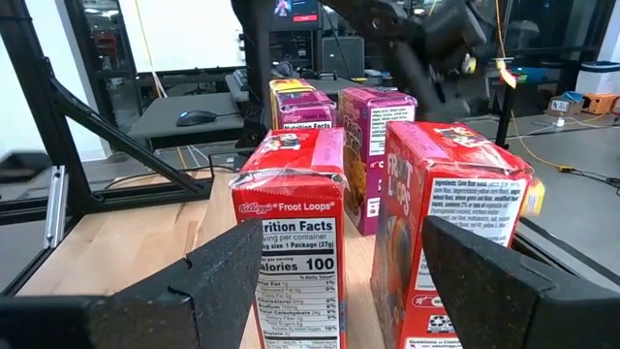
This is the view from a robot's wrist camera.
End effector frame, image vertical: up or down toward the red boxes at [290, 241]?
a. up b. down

b.

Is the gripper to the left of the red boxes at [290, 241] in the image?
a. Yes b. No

b.

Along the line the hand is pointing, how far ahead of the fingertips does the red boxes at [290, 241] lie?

1.1 centimetres.

